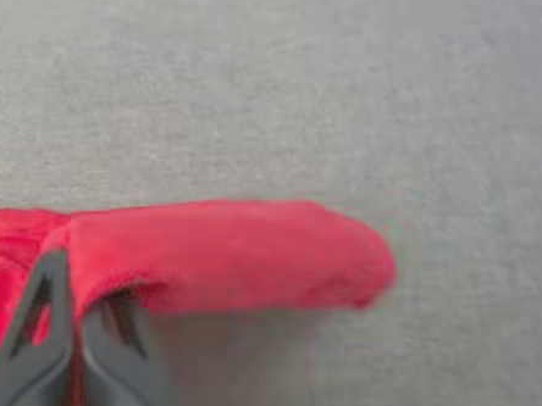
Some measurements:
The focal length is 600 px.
Query: Give me the depth of the spot at (447,396). Tell me briefly.
Result: About 21.0 cm from the camera.
Query: Which is farther out, the spot at (390,196) or the spot at (270,383)? Tell me briefly.
Result: My answer is the spot at (390,196).
Query: in the picture how much farther away the spot at (9,173) is than the spot at (250,333)
Tell me briefly.
Result: By about 3.6 cm.
Query: Kindly provide the distance between the spot at (510,345) and the spot at (261,105). Tell me briefly.
Result: Close to 12.6 cm.
Query: Give me the direct distance from the spot at (270,383) to the spot at (390,196). Tell me briefly.
Result: I'd say 8.3 cm.
Query: The spot at (261,105) vs the spot at (510,345), which is nearer the lens? Tell me briefly.
Result: The spot at (510,345) is nearer.
